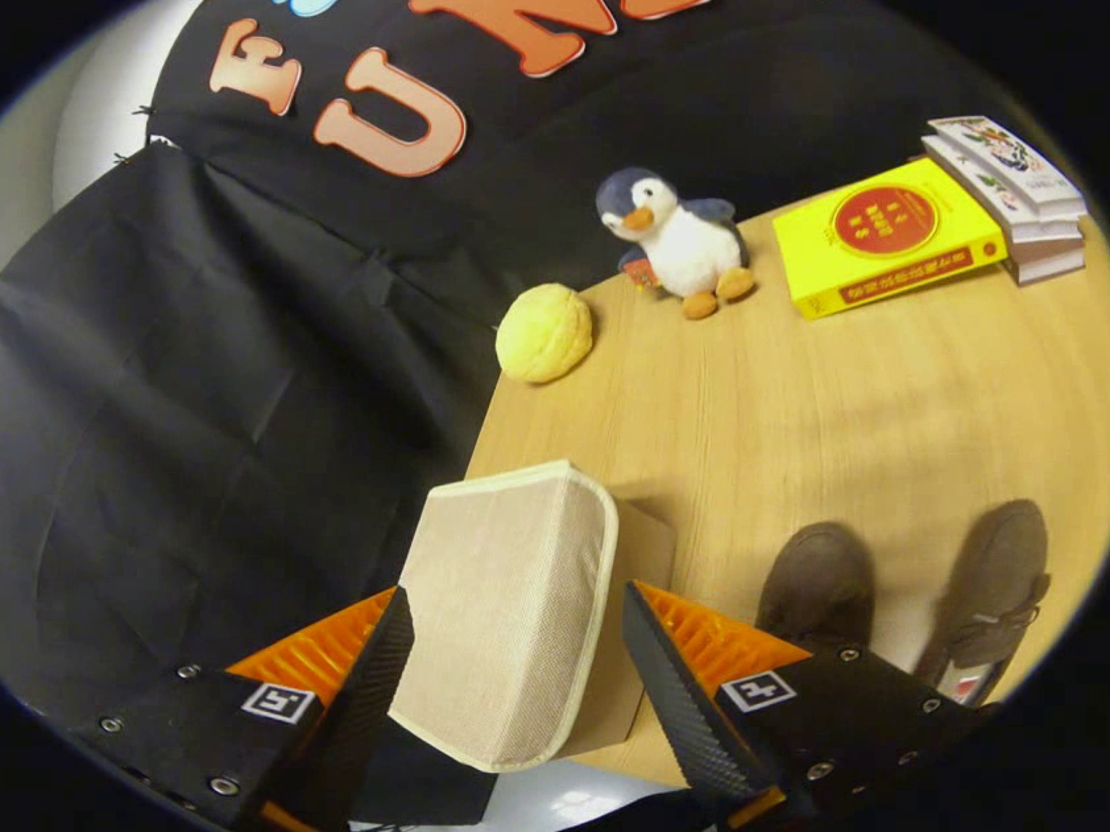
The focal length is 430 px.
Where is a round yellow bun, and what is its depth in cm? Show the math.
Pixel: (545, 338)
Opposite edges: (497, 332), (591, 332)
Apparent size = 591 − 497 = 94 px
Real size ≈ 14.3 cm
Distance from the camera = focal length × real size / apparent size = 430 × 14.3 / 94 = 65.4 cm
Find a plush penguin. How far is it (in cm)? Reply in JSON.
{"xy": [686, 236], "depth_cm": 45.5}
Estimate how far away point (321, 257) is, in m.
0.913
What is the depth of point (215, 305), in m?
0.798
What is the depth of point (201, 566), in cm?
68.1
